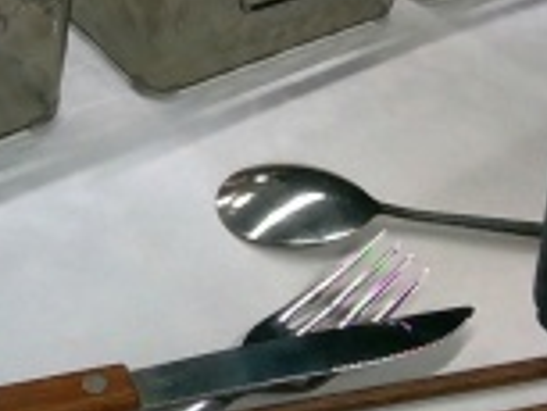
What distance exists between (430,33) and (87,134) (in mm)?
187

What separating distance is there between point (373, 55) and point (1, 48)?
18.0 centimetres

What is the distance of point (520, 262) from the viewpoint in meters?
0.277

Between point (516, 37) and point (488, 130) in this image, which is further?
point (516, 37)

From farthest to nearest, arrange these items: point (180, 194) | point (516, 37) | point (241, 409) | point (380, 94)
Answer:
point (516, 37) → point (380, 94) → point (180, 194) → point (241, 409)

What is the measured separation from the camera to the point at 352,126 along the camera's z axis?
306mm

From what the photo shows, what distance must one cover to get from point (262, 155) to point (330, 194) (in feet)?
0.094

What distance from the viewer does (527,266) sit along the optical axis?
0.906ft

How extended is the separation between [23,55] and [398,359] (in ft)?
0.467

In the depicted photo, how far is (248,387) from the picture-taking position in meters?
0.200

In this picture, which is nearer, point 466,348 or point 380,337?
point 380,337

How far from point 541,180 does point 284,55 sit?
0.112 m

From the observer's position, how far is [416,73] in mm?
345

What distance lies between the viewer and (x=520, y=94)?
0.356 meters

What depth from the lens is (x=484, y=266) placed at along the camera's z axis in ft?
0.890

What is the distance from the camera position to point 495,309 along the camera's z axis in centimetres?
25.8

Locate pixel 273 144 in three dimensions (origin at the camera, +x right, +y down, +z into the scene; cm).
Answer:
(-0.1, -2.2, 28.5)

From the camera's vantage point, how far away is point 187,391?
0.194 metres

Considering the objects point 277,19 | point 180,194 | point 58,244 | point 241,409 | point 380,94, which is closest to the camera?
point 241,409

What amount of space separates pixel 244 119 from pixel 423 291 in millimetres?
89

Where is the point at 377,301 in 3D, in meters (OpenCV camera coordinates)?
(0.031, 0.029, 0.246)

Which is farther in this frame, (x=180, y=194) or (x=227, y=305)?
(x=180, y=194)

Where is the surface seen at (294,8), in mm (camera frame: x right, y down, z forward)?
(8, -79, 308)
